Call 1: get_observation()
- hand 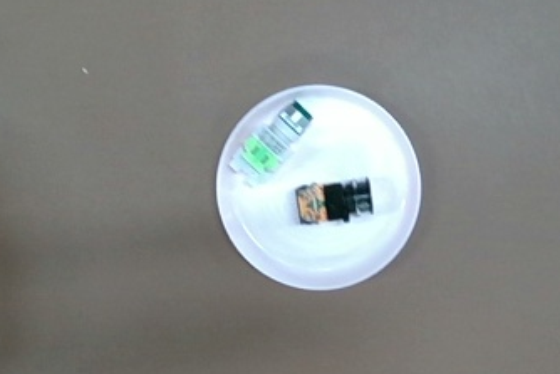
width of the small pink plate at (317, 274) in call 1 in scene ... 187mm
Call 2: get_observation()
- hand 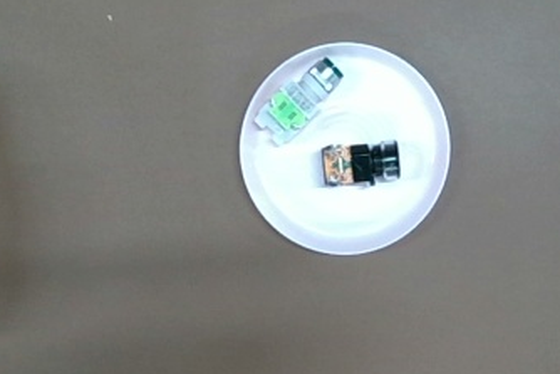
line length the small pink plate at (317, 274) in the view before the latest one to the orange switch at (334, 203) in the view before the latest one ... 68mm
